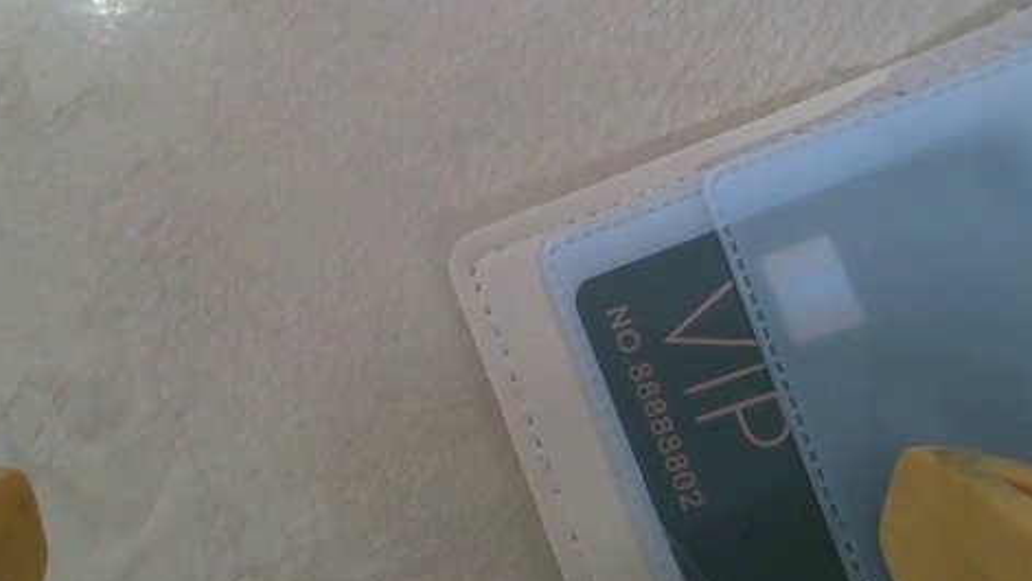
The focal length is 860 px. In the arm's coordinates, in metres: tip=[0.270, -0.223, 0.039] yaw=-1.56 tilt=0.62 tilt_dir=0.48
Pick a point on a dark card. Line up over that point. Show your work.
Dark card: at (667, 325)
Going straight down, the gripper lands at: (507, 449)
Gap right in the picture ≈ 0.021 m
Gap up in the picture ≈ 0.018 m
Picture right, in the arm's axes = (cos(yaw), sin(yaw)) = (cos(-1.56), sin(-1.56)) = (0.011, -1.000)
Picture up, in the arm's axes = (-sin(yaw), cos(yaw)) = (1.000, 0.011)
Move = gap right × picture right + gap up × picture up = 0.021 × (0.011, -1.000) + 0.018 × (1.000, 0.011) = (0.018, -0.021) m
Goal = tip + move = (0.270, -0.223) + (0.018, -0.021) = (0.288, -0.244) m
Distance to move = √(0.018² + (-0.021)²) = 0.028 m
Lined up to begin with (within 0.02 m)? 0.028 ≥ 0.02, so no
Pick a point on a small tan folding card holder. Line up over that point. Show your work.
Small tan folding card holder: at (906, 259)
Going straight down, the gripper lands at: (507, 449)
Gap right in the picture ≈ 0.049 m
Gap up in the picture ≈ 0.026 m
Picture right, in the arm's axes = (cos(yaw), sin(yaw)) = (cos(-1.56), sin(-1.56)) = (0.011, -1.000)
Picture up, in the arm's axes = (-sin(yaw), cos(yaw)) = (1.000, 0.011)
Move = gap right × picture right + gap up × picture up = 0.049 × (0.011, -1.000) + 0.026 × (1.000, 0.011) = (0.027, -0.049) m
Goal = tip + move = (0.270, -0.223) + (0.027, -0.049) = (0.297, -0.272) m
Distance to move = √(0.027² + (-0.049)²) = 0.056 m
Lined up to begin with (within 0.02 m)? 0.056 ≥ 0.02, so no
